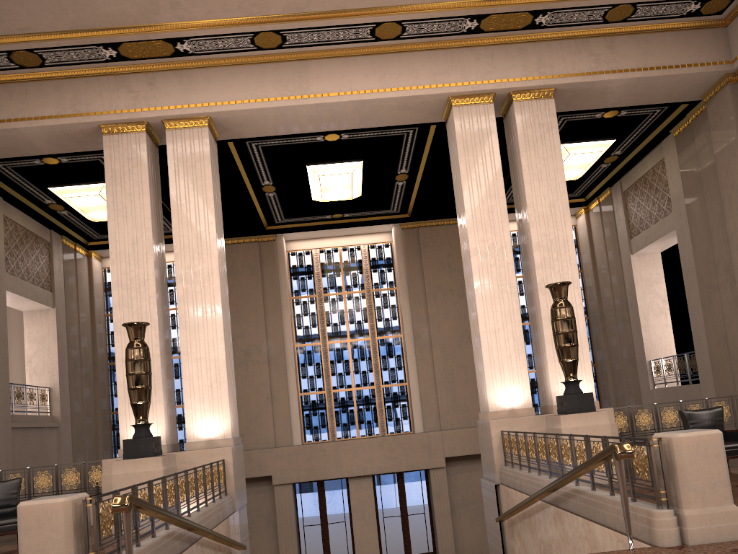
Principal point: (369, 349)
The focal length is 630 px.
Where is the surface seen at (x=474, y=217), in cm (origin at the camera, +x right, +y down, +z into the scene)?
(173, -217, 1040)

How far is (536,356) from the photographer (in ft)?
35.2

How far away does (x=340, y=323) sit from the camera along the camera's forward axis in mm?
17576

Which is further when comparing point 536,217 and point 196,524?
point 536,217

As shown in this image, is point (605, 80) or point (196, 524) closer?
point (196, 524)

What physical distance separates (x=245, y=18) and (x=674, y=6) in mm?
6825

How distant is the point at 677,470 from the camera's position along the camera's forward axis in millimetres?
4772

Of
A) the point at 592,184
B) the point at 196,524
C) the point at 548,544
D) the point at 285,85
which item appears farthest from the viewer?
the point at 592,184

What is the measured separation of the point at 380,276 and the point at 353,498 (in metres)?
6.09

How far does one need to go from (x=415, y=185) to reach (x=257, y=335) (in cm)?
566

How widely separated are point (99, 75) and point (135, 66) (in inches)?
23.9

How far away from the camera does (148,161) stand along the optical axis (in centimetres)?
1043

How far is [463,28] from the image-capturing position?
1023 cm

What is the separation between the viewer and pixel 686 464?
4.74 m

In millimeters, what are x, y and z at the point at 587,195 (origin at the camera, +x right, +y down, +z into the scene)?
(5848, -4117, 16977)

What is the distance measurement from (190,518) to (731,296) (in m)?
10.0

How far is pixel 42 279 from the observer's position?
14.4m

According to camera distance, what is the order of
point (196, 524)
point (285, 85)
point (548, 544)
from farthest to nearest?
point (285, 85) > point (548, 544) > point (196, 524)

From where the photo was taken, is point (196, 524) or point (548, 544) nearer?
point (196, 524)

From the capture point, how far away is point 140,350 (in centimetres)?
861

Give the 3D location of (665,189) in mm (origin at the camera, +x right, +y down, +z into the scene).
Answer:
(6346, -3433, 13586)

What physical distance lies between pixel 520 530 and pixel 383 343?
9477 mm

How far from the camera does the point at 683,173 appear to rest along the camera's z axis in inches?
499
